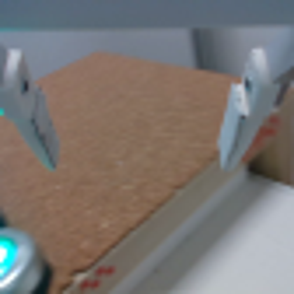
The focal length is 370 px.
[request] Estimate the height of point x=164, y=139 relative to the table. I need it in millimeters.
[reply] around 64 mm
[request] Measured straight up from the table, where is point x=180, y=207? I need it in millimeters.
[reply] around 50 mm
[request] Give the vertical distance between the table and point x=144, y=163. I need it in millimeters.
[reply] around 64 mm
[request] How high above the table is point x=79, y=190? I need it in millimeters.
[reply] around 60 mm
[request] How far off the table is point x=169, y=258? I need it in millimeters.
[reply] around 0 mm
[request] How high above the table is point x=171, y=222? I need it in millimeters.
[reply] around 42 mm
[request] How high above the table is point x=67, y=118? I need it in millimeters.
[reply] around 49 mm
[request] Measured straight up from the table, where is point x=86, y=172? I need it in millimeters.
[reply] around 59 mm
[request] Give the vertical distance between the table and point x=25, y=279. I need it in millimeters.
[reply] around 87 mm
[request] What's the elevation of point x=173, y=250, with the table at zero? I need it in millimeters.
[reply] around 0 mm
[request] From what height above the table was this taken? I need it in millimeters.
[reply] around 310 mm
